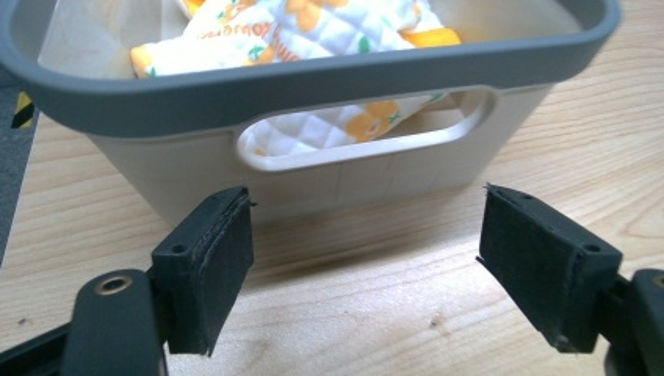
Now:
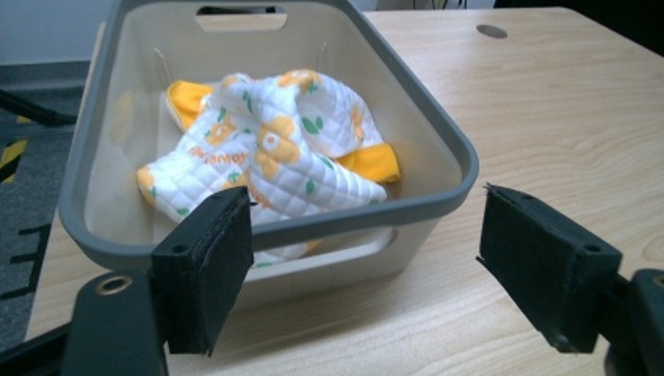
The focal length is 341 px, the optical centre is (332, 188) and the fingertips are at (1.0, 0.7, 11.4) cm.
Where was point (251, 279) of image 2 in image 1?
[284, 169]
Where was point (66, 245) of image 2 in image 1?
[55, 148]
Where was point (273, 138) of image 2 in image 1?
out of view
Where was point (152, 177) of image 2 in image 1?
[151, 57]
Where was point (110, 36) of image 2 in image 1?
out of view
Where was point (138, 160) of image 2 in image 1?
[134, 43]
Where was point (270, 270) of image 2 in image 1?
[310, 156]
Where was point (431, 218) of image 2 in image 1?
[544, 83]
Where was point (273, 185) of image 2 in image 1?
[313, 42]
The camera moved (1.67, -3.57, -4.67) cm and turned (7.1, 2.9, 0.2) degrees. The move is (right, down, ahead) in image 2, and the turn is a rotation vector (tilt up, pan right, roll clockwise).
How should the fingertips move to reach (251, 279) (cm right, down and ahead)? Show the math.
In image 1: (284, 169)
Lens distortion: small
With the camera's turn undone = (284, 169) rotated by (-7.1, -2.9, -0.2) degrees = (266, 212)
Shift in y = 212 − 279 = -67 px
Pixels from centre = 212 − 188 = 24 px
Depth = (focal length × move down − pixels from centre × move ahead) ÷ shift = (341 × (-3.57) − 24 × (-4.67)) ÷ (-67) = (-1217.37 − (-112.08)) ÷ (-67) = -1105.29 ÷ (-67) = 16.5 cm
Right of the camera = (x − centre x) × depth ÷ focal length = (251 − 332) × 16.5 ÷ 341 = -3.9 cm
Down from the camera = (y − centre y) × depth ÷ focal length = (279 − 188) × 16.5 ÷ 341 = 4.4 cm
From the fingertips = (right, down, depth) − fingertips = (-3.9, 4.4, 16.5) − (1.0, 0.7, 11.4) = (-4.9, 3.7, 5.1) cm
Would closing now pinch that exact spot? no
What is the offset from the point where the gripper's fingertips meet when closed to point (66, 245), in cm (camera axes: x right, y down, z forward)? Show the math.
In image 1: (55, 148)
Lens distortion: small
With the camera's turn undone = (55, 148) rotated by (-7.1, -2.9, -0.2) degrees = (27, 191)
Shift in y = 191 − 245 = -54 px
Pixels from centre = 191 − 188 = 3 px
Depth = (focal length × move down − pixels from centre × move ahead) ÷ shift = (341 × (-3.57) − 3 × (-4.67)) ÷ (-54) = (-1217.37 − (-14.01)) ÷ (-54) = -1203.36 ÷ (-54) = 22.3 cm
Right of the camera ≈ -17.6 cm
Down from the camera ≈ 3.8 cm
From the fingertips = (right, down, depth) − fingertips = (-17.6, 3.8, 22.3) − (1.0, 0.7, 11.4) = (-18.6, 3.1, 10.9) cm
Would closing now pinch that exact spot? no
